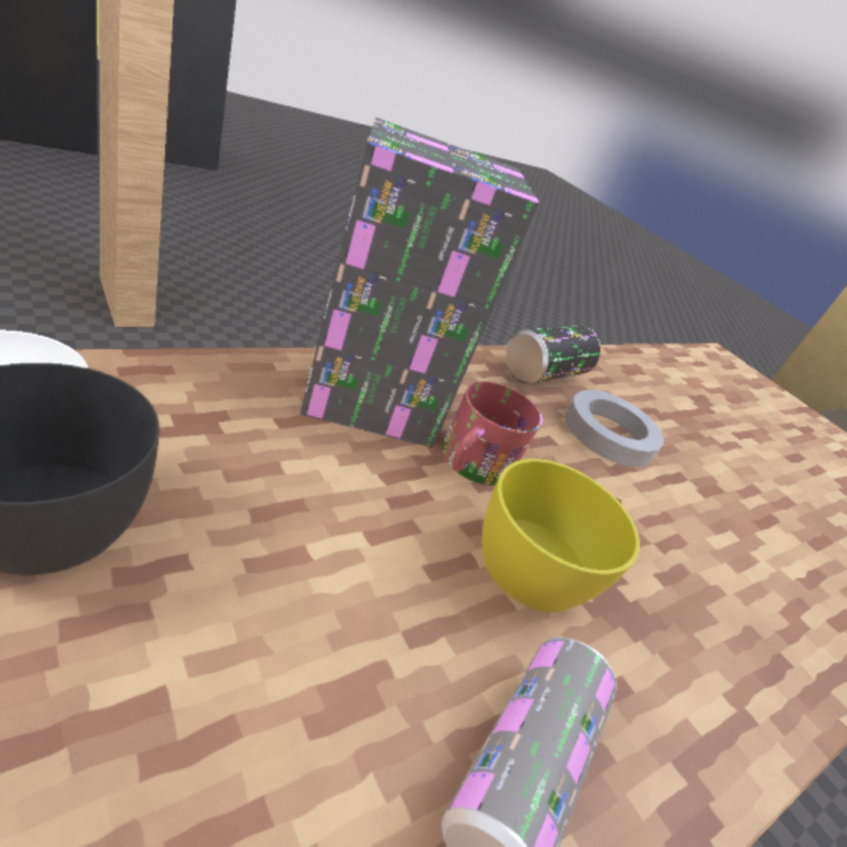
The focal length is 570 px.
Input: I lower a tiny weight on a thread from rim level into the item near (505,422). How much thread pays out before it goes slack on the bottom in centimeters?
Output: Around 6.5 centimeters.
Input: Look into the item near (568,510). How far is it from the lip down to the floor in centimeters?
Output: Around 5.9 centimeters.
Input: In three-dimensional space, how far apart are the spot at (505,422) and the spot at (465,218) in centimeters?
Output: Around 21.8 centimeters.
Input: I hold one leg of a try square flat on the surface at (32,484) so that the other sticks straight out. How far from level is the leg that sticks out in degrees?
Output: Around 90 degrees.
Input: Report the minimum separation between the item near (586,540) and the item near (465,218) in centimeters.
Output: Around 9.1 centimeters.
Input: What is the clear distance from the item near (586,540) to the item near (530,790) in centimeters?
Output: Around 3.9 centimeters.
